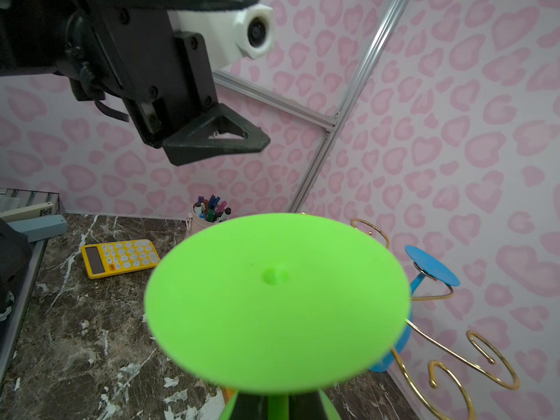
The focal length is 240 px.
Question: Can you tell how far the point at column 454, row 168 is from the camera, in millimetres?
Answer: 577 mm.

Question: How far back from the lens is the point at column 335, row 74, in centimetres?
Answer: 76.0 cm.

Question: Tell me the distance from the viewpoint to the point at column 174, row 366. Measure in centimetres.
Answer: 41.9 cm.

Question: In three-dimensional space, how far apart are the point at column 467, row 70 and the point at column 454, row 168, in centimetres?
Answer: 21.2 cm.

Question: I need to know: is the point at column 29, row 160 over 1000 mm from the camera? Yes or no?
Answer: No.

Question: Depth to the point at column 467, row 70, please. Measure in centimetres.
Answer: 57.5 cm.

